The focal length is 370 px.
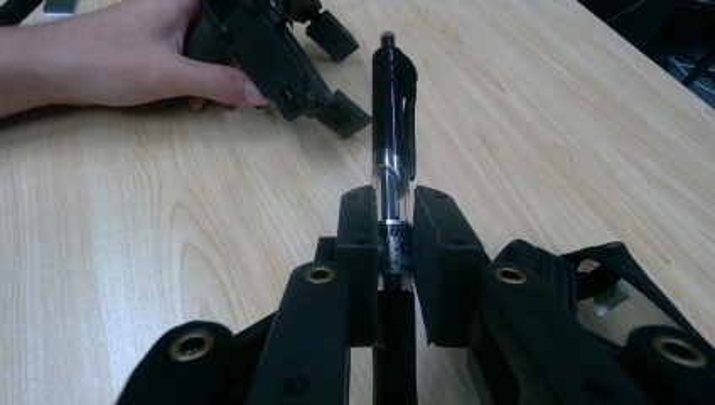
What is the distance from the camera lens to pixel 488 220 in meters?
0.245

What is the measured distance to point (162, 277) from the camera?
0.648 feet

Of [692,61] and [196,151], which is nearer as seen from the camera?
[196,151]

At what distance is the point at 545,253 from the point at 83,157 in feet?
0.893

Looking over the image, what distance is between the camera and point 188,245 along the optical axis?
20.9cm

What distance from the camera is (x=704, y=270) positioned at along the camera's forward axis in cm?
24.8

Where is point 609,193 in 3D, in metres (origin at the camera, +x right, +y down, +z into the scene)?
(0.190, -0.007, 0.274)

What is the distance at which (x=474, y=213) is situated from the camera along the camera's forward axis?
0.811ft

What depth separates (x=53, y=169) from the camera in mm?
224

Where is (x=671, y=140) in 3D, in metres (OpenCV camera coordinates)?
(0.274, -0.053, 0.316)

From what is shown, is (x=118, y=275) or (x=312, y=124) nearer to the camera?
(x=118, y=275)

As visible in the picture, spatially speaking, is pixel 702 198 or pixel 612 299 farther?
pixel 702 198

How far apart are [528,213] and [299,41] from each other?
0.237 meters

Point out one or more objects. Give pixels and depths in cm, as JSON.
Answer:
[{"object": "black pen", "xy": [392, 93], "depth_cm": 14.4}]

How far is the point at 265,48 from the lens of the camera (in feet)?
0.649

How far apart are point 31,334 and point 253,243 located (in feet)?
0.365

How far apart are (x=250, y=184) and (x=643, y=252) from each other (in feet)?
0.884

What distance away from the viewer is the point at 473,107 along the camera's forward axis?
12.05 inches
